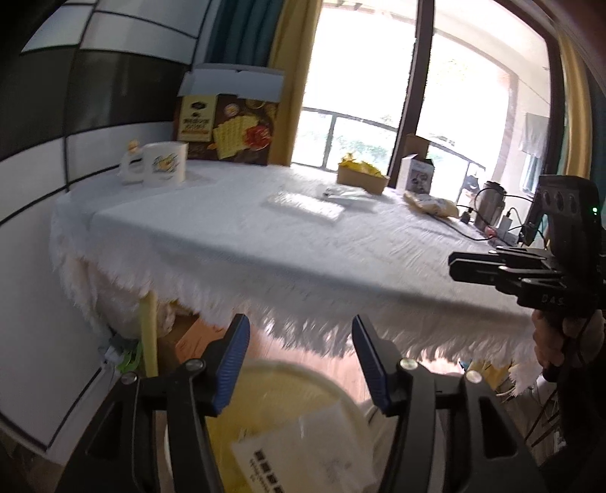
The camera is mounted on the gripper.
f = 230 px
<question>Distance of the white printed sheet at (299, 444) from camera < 44 centimetres?</question>
<answer>Yep.</answer>
<question>From where the camera sits, does the point at (299, 368) lie nearer than the point at (315, 133)?</question>
<answer>Yep.</answer>
<question>Can you measure the white printed sheet at (299, 444) to the point at (315, 133)?</question>
<answer>250.5 centimetres.</answer>
<question>Can you measure the point at (195, 350) to the point at (155, 135)?</question>
<answer>75.9 centimetres.</answer>
<question>Please determine how far apart the point at (299, 368) and the point at (169, 111) are.</question>
<answer>90.6 centimetres.</answer>
<question>which one is more distant the point at (128, 252) or the point at (155, 135)</question>
<answer>The point at (155, 135).</answer>
<question>How distant is the point at (128, 252) from the point at (209, 281)?</question>
<answer>14.0 centimetres.</answer>
